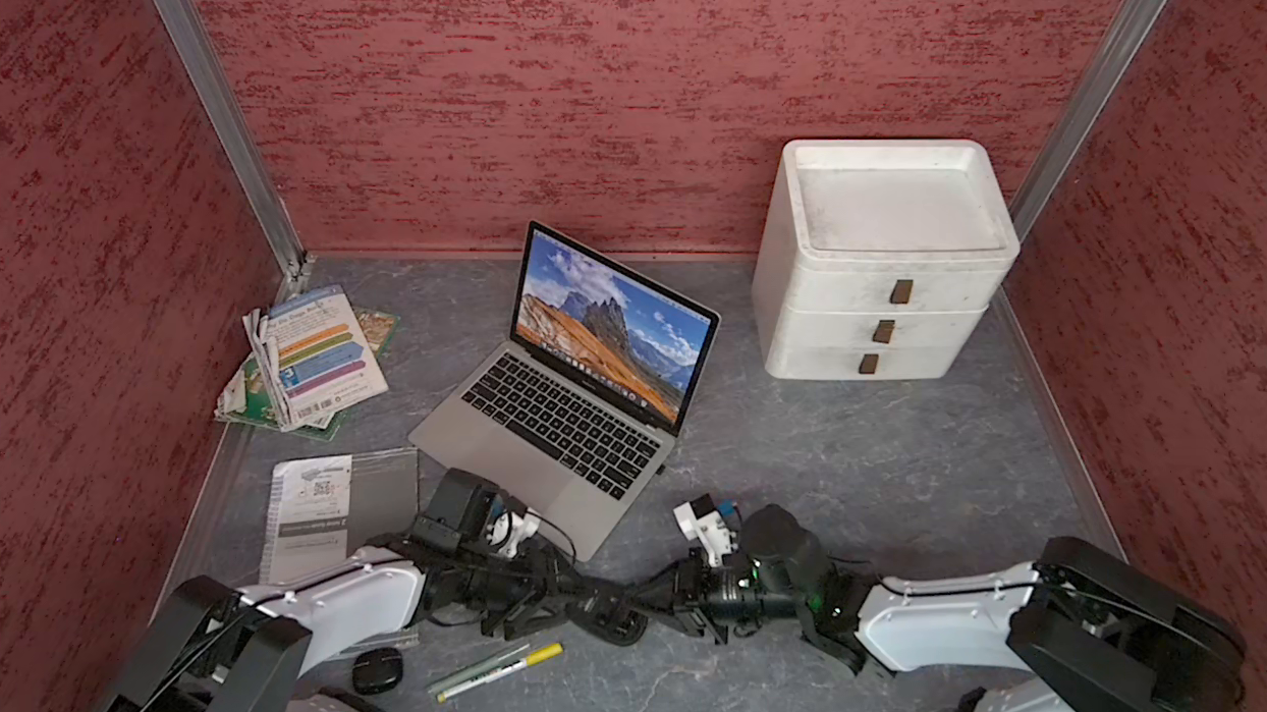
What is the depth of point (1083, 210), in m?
1.058
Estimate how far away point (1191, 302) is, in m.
0.860
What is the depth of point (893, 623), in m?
0.602
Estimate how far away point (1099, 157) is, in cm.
102.8
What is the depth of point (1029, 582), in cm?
50.6
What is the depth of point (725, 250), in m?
1.272
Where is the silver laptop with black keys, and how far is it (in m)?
(603, 366), 1.023 m
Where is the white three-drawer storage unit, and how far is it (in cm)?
(872, 260), 89.6 cm
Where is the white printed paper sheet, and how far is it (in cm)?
(308, 530), 91.6 cm
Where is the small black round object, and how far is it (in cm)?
(386, 663), 81.1 cm
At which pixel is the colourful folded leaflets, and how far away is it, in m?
(311, 358), 1.082 m
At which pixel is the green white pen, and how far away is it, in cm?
(499, 660), 81.9 cm
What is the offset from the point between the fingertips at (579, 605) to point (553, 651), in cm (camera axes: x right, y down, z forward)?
-2.8, 4.7, -1.1
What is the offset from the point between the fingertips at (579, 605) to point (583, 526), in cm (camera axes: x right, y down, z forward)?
0.1, -6.7, 8.5
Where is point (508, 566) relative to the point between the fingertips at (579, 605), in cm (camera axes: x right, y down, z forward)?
-7.1, -6.4, -6.2
